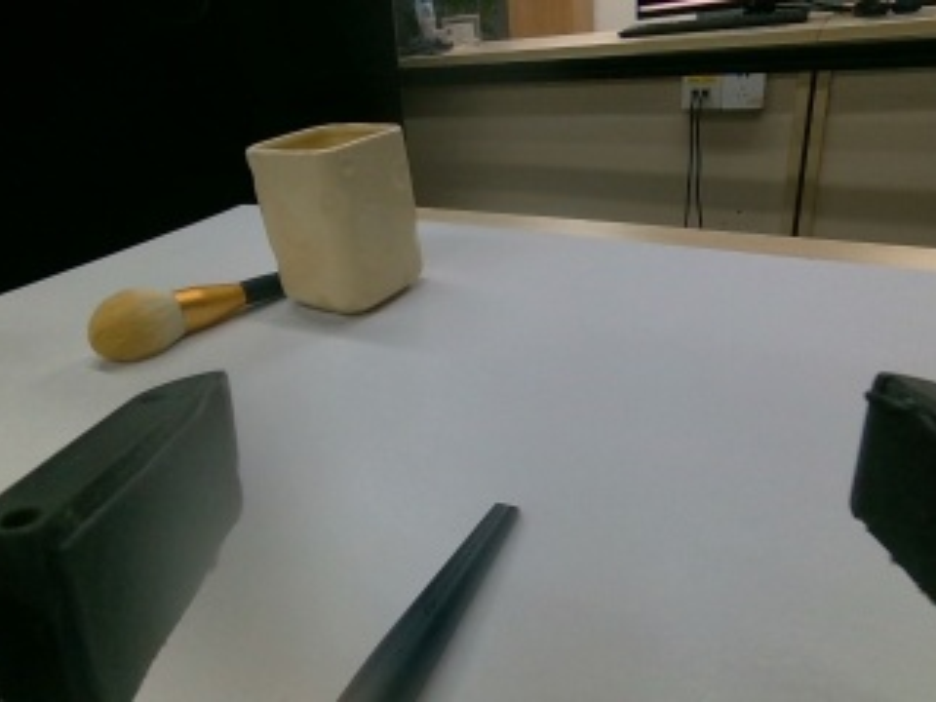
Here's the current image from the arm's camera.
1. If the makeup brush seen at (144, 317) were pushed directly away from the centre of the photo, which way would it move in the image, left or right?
left
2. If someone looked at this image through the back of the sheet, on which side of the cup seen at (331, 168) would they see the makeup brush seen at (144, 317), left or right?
right
